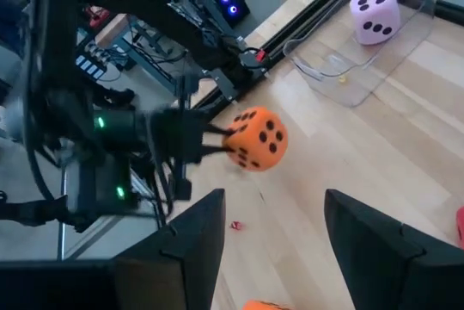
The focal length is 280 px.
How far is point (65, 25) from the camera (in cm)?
29.1
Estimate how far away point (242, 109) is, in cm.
69.4
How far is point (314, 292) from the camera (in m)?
0.422
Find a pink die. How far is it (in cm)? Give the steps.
Pixel: (376, 14)
Edge pixels: (354, 22), (399, 22)
Apparent span = 399 − 354 = 45 px
Real span ≈ 8.6 cm
Distance = focal length × real span ÷ apparent span = 280 × 8.6 ÷ 45 = 53.5 cm
